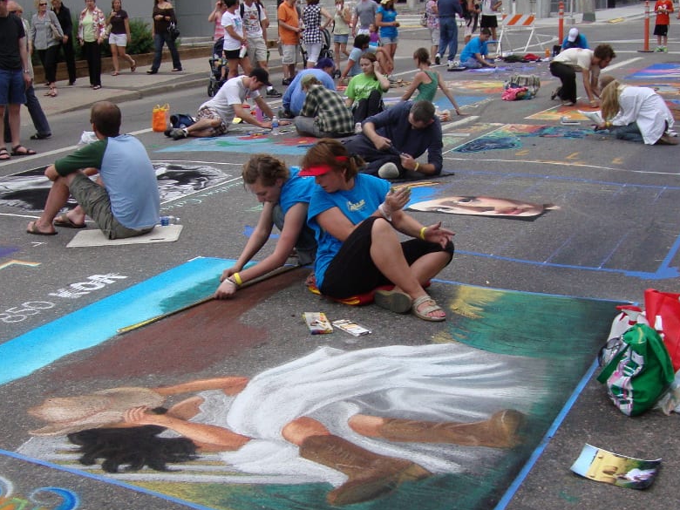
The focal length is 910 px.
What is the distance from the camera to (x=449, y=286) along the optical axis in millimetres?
5702

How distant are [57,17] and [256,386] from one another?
1372 cm

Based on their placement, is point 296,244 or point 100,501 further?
point 296,244

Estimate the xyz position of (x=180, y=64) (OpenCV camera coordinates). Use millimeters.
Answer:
(-3397, -4034, 19213)

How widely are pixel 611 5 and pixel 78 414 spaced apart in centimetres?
5601

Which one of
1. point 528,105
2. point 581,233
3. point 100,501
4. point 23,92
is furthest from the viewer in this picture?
point 528,105

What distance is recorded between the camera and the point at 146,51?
21.0 m

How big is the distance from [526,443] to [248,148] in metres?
7.60

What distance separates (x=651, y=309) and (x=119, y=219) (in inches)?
163

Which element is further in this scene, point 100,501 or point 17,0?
point 17,0

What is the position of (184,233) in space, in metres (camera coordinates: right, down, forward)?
(-1.24, -0.17, 7.19)

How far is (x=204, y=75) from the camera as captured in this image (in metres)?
18.6

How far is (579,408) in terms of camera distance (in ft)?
13.1

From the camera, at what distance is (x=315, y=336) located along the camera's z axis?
4916 millimetres

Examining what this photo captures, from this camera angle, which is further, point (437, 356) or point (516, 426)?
point (437, 356)

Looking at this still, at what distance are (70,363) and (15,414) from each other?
59cm

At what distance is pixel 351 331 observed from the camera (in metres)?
4.92

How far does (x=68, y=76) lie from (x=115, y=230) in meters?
11.7

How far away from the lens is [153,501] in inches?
131

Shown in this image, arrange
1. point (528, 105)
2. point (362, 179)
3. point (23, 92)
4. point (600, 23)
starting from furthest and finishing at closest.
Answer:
point (600, 23)
point (528, 105)
point (23, 92)
point (362, 179)

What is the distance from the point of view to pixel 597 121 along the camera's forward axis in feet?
36.0

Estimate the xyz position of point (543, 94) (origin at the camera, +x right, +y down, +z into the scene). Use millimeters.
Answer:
(3324, -2621, 14926)

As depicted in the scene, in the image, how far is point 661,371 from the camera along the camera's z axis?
12.9 ft
